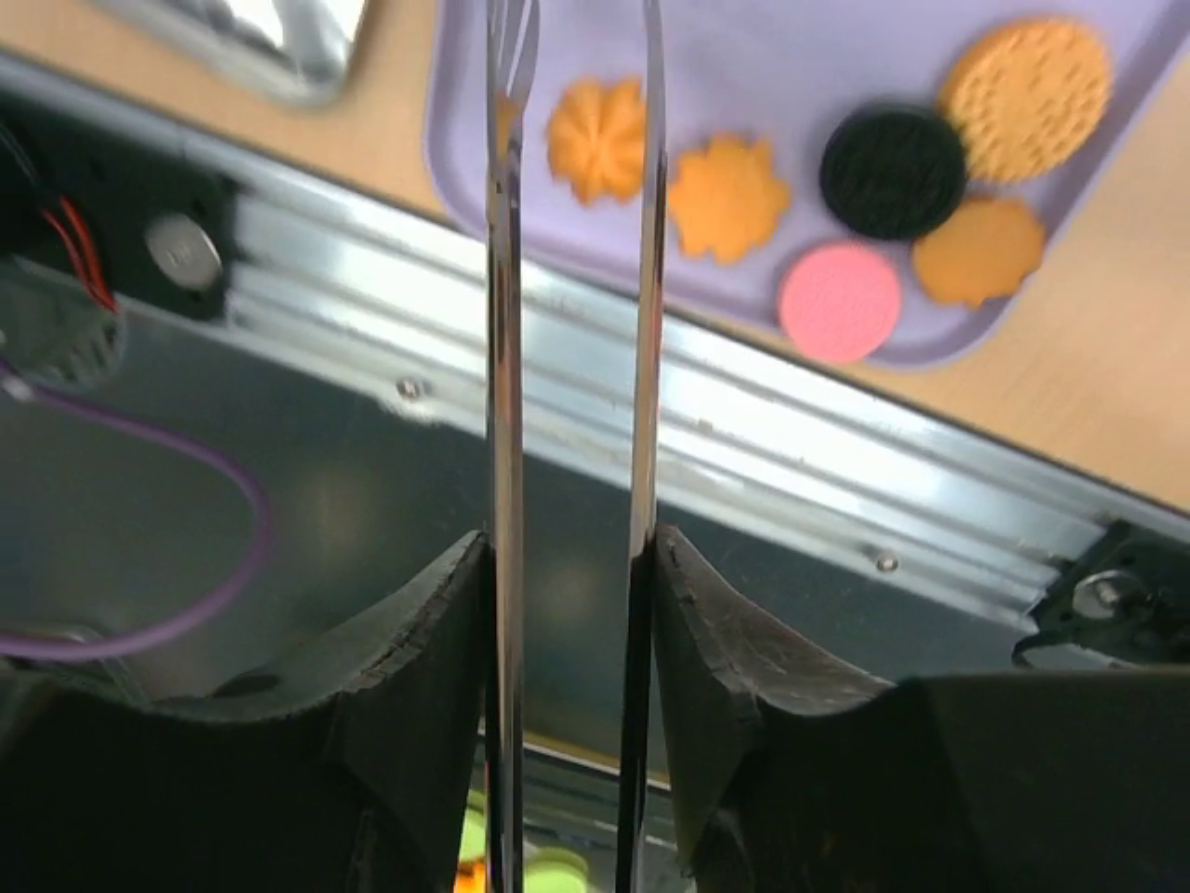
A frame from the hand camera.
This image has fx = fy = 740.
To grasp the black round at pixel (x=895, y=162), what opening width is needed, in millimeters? 45
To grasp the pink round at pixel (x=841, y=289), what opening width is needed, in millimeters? 44
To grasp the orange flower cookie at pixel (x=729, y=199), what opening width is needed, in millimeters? 37
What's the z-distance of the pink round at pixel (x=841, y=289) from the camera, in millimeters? 269
